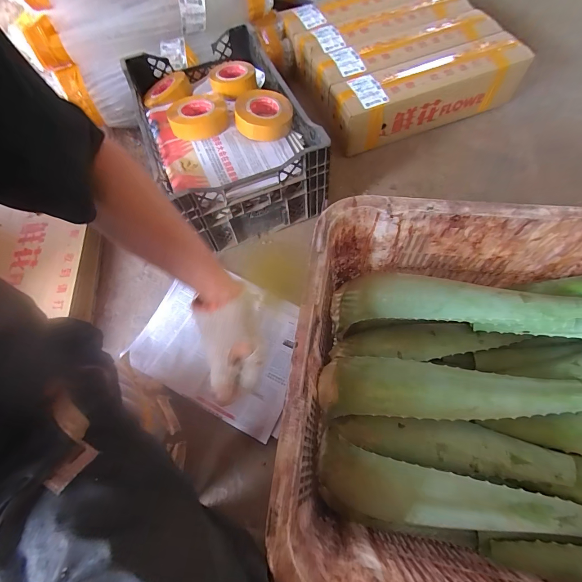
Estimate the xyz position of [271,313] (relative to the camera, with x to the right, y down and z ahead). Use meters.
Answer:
(-0.047, 0.054, 0.771)

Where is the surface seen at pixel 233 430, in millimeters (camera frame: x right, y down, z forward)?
(-123, 296, 669)

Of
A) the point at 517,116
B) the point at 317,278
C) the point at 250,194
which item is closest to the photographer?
the point at 317,278

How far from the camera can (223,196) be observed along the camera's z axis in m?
0.73

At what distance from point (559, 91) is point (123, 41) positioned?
145.3 centimetres

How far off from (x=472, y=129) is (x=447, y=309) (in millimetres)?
893

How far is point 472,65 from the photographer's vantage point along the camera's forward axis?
0.97 m

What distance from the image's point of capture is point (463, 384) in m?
0.45

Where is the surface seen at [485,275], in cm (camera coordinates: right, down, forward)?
(35.0, -2.7, 56.5)

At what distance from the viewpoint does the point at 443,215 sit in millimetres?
450

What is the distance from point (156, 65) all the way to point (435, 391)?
1139mm

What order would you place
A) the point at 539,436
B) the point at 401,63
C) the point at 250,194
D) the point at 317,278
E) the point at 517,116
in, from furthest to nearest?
the point at 517,116, the point at 401,63, the point at 250,194, the point at 539,436, the point at 317,278

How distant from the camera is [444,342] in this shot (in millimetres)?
527

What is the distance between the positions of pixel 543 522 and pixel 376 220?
0.45 m

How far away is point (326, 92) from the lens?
0.97m

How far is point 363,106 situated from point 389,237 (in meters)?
0.61

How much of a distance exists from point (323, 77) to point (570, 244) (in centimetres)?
83.6

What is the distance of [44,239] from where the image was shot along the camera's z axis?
0.87 metres

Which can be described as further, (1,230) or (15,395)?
(1,230)

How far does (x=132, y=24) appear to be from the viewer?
3.213 ft

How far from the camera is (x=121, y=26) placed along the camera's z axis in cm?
98.5

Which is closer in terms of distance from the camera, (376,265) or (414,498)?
(414,498)

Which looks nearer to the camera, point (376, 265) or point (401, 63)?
point (376, 265)
